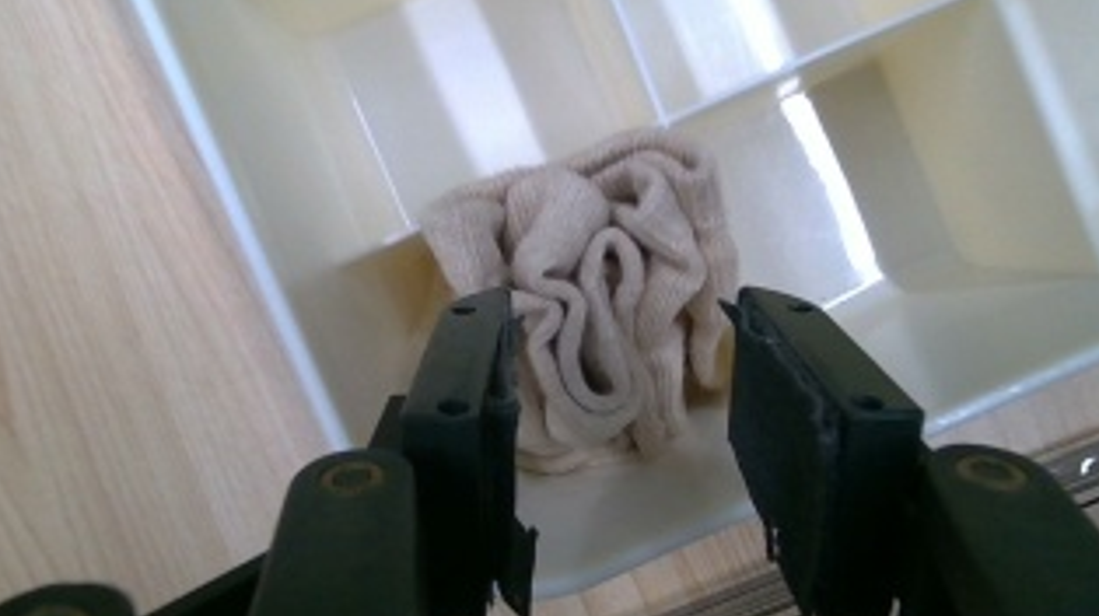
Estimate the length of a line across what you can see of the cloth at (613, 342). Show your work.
Real size ≈ 5.1 cm
Edges: (557, 167), (649, 453)
Size in pixels = √((649 - 557)² + (453 - 167)²) = 300 px
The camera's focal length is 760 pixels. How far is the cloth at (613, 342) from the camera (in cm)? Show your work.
Distance = focal length · real size / size in pixels = 760 · 5.1 / 300 = 12.9 cm
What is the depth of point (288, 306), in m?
0.108
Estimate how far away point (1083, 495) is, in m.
0.187
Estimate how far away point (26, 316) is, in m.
0.185
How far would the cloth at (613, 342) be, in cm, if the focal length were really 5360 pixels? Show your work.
Distance = focal length · real size / size in pixels = 5360 · 5.1 / 300 = 91.1 cm
